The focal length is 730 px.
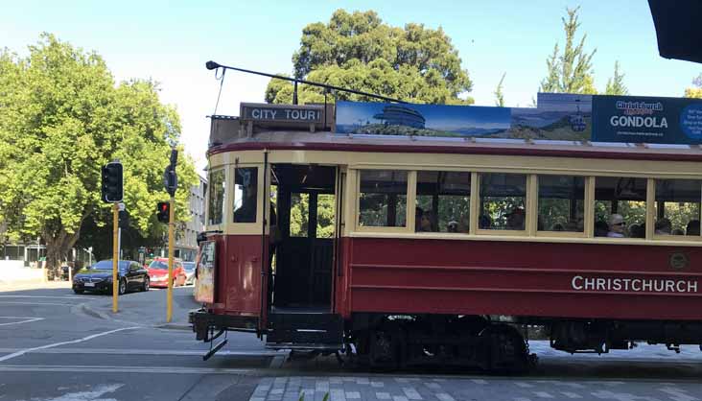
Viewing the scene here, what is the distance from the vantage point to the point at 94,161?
39281 millimetres

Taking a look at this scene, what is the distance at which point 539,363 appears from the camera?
10891 mm

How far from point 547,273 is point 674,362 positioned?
3.83 meters

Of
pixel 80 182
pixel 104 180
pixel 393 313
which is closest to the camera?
pixel 393 313

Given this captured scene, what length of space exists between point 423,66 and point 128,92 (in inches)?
657

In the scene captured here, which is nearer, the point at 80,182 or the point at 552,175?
the point at 552,175

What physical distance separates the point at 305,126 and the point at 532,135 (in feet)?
9.94

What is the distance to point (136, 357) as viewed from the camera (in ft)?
34.7

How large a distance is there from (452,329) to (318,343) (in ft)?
5.70

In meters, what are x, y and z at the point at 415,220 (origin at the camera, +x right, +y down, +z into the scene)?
(0.83, 0.25, 9.31)

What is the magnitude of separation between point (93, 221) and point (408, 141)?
39485 millimetres

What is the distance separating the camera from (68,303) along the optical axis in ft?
73.7

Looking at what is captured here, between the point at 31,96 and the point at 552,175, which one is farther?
the point at 31,96

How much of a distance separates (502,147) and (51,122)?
35.1 meters

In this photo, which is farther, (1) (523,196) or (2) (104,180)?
(2) (104,180)

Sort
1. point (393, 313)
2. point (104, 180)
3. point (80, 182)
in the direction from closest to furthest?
point (393, 313) < point (104, 180) < point (80, 182)

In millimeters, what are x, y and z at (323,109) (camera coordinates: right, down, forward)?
(-371, -1229, 9891)

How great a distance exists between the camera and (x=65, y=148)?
1499 inches

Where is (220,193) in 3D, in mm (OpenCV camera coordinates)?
(-1765, -97, 9836)

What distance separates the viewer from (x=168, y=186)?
16016 millimetres

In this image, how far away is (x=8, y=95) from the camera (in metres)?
40.3

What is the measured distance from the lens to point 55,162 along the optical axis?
38.0 meters

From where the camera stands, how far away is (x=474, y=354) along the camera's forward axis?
9.41 metres
